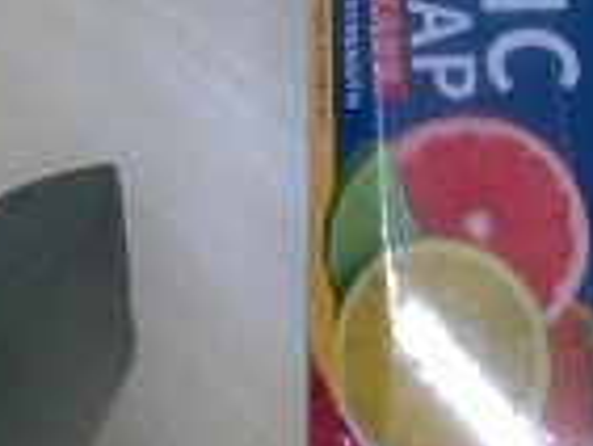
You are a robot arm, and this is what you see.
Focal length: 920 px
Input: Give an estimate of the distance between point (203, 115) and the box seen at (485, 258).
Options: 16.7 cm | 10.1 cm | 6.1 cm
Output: 10.1 cm
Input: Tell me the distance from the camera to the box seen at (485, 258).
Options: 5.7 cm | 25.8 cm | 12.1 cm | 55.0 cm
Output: 12.1 cm
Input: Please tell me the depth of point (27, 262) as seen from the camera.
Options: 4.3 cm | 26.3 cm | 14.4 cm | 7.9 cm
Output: 7.9 cm
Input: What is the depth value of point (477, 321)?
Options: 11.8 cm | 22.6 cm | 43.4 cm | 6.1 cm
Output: 11.8 cm
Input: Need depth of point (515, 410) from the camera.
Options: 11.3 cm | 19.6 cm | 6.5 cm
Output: 11.3 cm
